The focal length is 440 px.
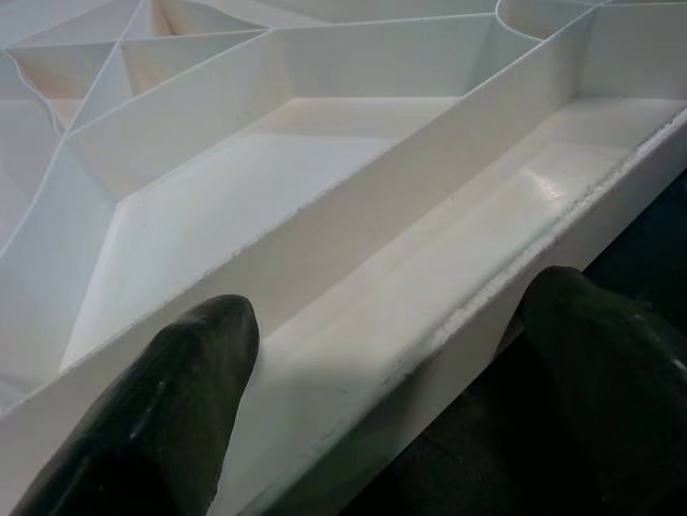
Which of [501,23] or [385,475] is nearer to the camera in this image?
[385,475]

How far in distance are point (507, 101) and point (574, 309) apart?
0.273 ft

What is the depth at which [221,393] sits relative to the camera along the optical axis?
7.9 centimetres

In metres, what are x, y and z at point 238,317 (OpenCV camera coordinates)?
(-0.022, 0.012, 0.090)

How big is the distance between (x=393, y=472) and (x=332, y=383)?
0.079 ft

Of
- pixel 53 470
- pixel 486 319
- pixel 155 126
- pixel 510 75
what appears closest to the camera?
pixel 53 470

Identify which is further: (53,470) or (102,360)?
(102,360)

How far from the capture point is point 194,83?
205mm

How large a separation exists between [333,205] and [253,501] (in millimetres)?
69

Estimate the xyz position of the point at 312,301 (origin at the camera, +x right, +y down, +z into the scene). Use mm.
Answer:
(-10, 12, 121)

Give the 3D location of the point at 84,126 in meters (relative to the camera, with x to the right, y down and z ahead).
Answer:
(-0.110, -0.055, 0.181)

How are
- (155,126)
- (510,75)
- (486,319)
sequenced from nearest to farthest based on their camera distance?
(486,319)
(510,75)
(155,126)

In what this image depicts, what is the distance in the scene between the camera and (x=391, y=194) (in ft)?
0.404

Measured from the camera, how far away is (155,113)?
201 millimetres

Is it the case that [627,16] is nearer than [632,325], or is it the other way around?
[632,325]

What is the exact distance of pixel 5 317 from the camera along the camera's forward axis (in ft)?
0.406

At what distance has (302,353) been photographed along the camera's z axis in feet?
0.365

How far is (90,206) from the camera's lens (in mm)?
183

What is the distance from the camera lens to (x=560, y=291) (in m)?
0.085

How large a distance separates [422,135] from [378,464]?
85 millimetres

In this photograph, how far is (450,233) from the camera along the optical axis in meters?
0.128

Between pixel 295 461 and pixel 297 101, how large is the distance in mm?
195

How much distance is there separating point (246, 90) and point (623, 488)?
214mm
